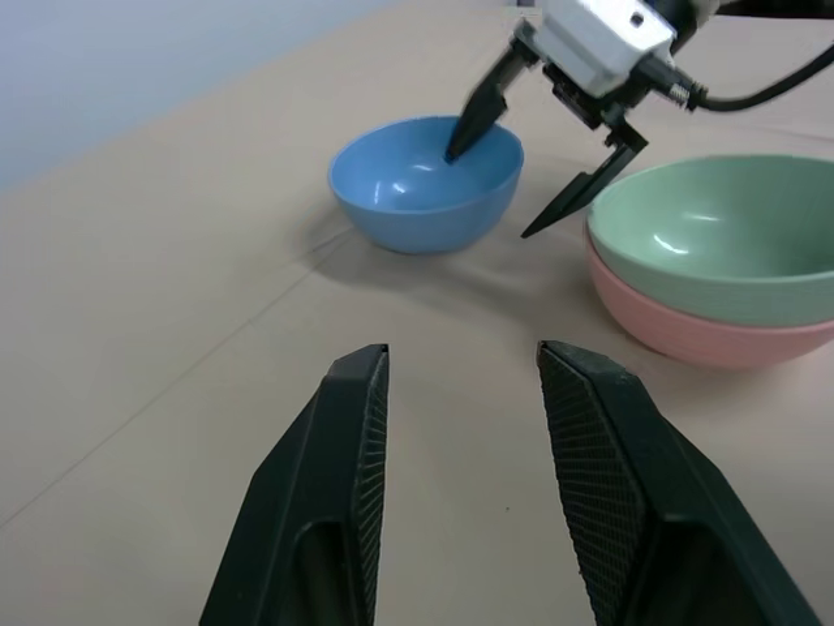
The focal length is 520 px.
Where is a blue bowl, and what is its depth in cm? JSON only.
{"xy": [447, 218], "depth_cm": 31.4}
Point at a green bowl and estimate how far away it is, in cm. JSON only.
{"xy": [722, 238], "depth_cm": 30.0}
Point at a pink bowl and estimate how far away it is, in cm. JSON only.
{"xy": [679, 335], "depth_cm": 23.4}
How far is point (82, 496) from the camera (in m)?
0.257
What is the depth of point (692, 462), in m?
0.063
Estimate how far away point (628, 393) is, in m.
0.073
